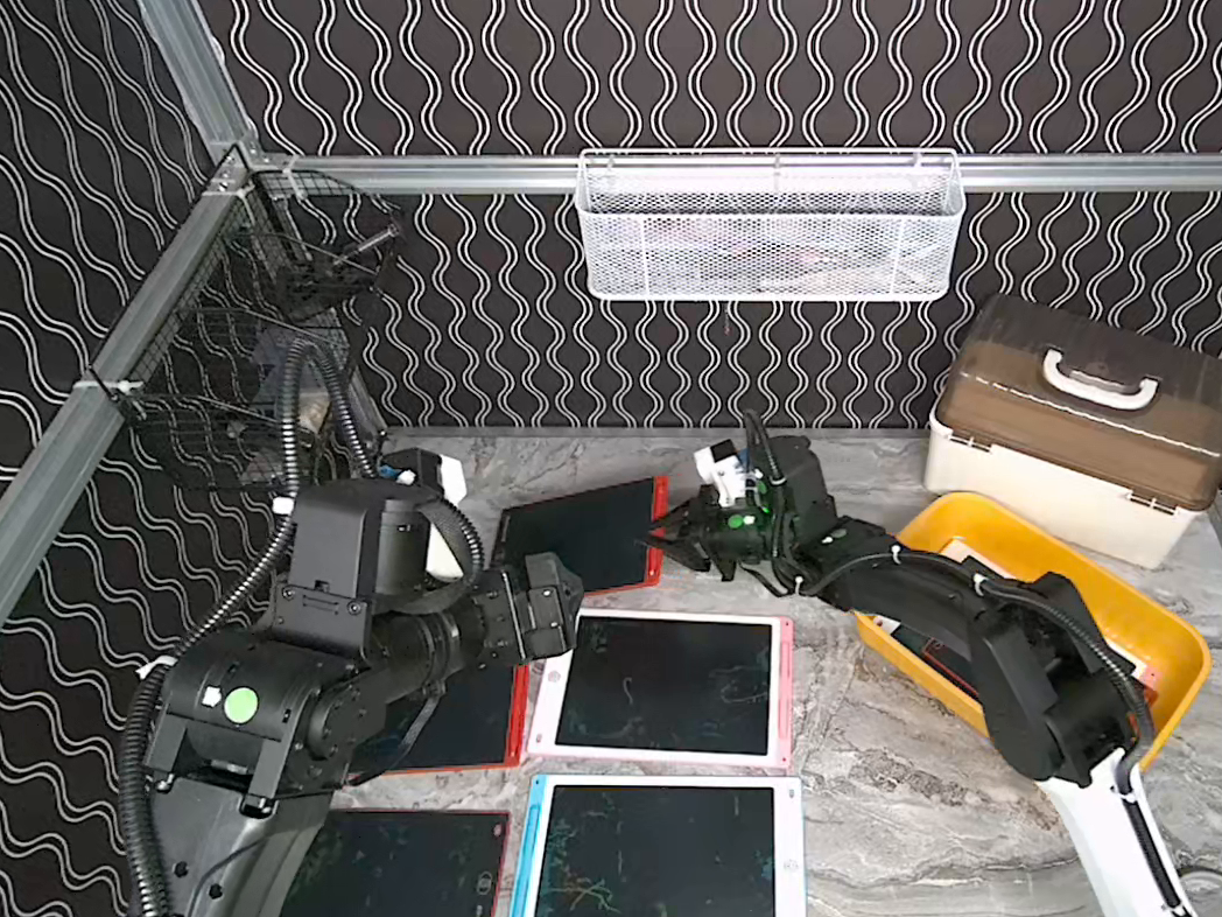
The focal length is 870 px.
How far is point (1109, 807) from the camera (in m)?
0.633
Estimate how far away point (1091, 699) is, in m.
0.625
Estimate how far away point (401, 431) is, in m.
1.261
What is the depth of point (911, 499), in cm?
117.2
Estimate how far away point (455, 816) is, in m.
0.904
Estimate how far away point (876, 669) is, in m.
0.994
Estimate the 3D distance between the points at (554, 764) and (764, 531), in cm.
33.8
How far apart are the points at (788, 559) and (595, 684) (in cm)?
30.6
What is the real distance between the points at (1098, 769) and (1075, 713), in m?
0.048
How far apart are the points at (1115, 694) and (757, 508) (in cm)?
35.4
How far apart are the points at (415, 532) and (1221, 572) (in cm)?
98.8
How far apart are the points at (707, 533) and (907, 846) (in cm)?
37.2
